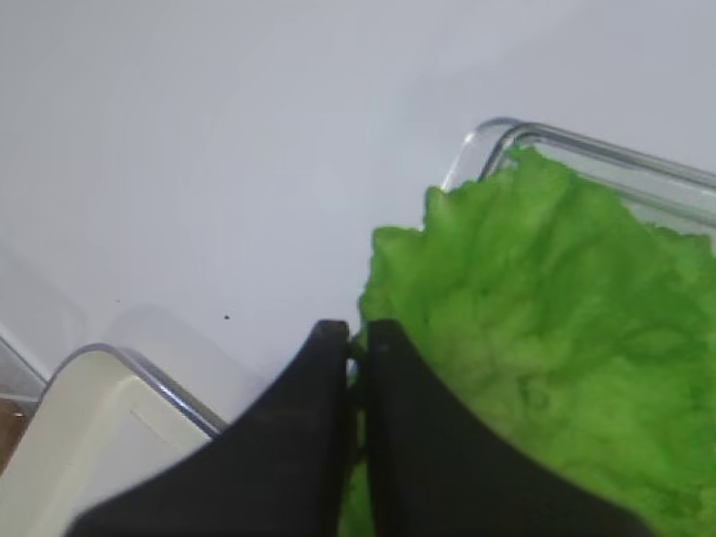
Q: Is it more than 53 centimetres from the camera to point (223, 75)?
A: no
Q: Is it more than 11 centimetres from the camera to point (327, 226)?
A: yes
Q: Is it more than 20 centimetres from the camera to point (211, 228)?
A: yes
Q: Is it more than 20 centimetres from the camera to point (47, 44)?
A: yes
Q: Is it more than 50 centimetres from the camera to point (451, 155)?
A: no
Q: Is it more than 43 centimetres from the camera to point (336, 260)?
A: no
